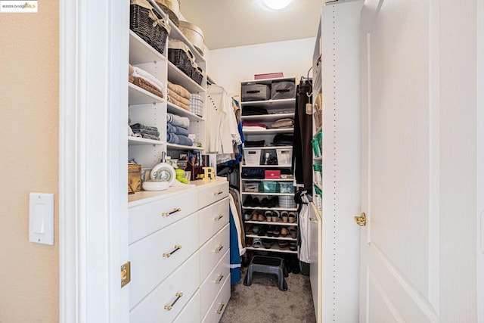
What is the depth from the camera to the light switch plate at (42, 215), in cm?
44.3
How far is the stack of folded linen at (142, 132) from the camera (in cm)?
119.3
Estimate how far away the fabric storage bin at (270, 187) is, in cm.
265.0
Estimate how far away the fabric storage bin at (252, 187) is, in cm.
275.2
